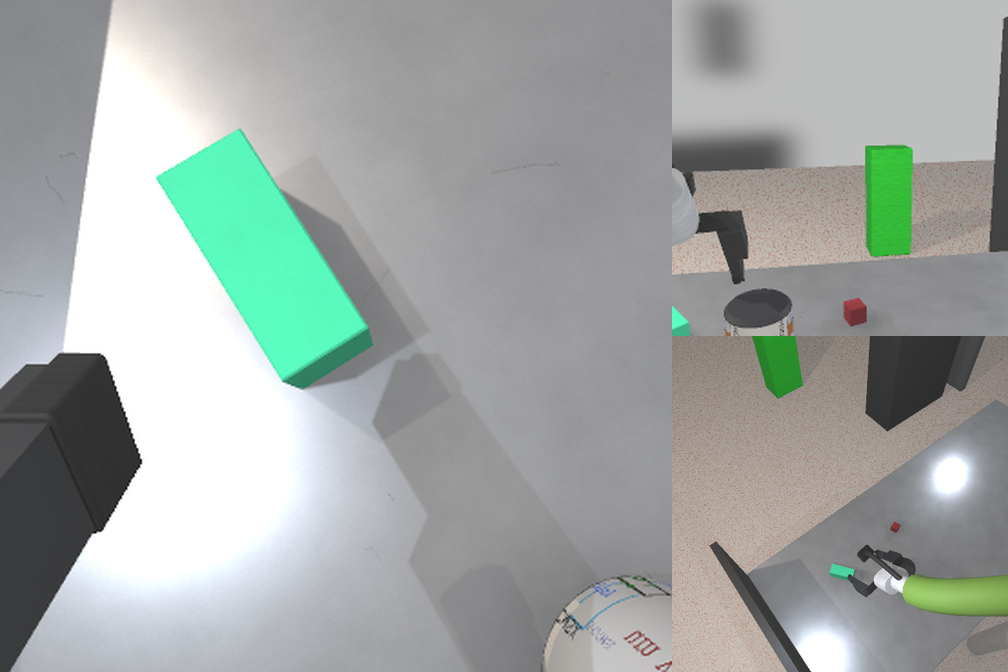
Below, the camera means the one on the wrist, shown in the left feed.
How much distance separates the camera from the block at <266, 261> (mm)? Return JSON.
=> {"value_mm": 180}
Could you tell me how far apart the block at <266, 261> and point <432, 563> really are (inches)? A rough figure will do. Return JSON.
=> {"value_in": 5}
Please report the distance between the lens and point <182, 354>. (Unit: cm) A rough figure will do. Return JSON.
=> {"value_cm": 22}
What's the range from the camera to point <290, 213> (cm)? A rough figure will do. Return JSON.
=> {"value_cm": 18}
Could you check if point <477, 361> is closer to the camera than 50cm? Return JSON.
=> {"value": true}
